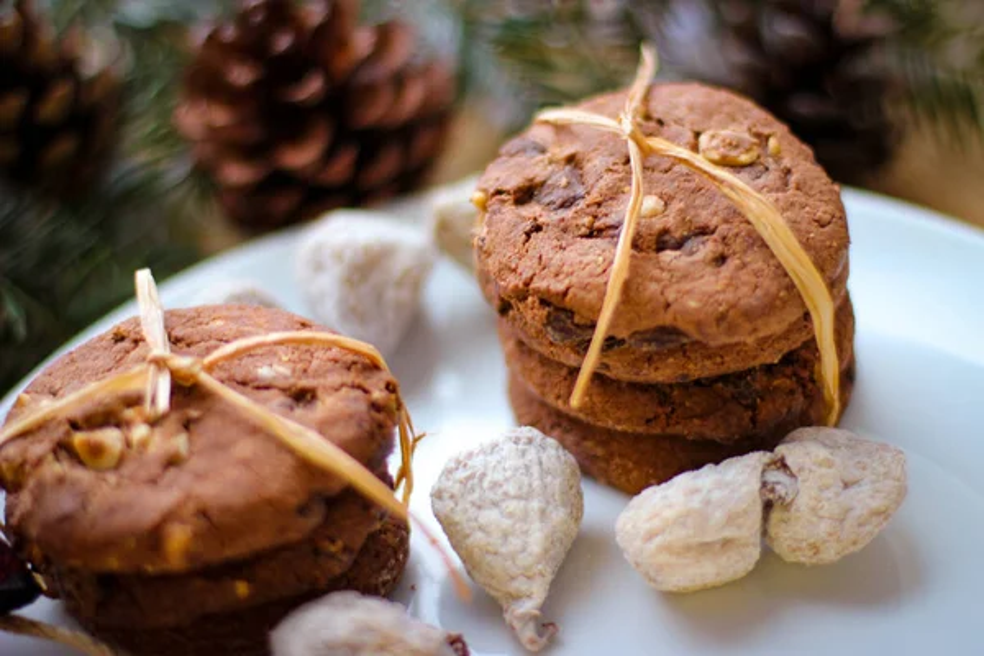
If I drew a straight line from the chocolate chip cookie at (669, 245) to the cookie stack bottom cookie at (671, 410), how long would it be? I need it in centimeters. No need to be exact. 3 centimeters
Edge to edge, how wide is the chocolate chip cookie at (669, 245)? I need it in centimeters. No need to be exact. 6 centimeters
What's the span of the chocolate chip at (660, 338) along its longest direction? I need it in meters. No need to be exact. 0.01 meters
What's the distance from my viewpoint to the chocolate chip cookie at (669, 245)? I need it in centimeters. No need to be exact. 26 centimeters
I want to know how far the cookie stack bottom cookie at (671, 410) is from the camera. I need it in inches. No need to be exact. 10 inches
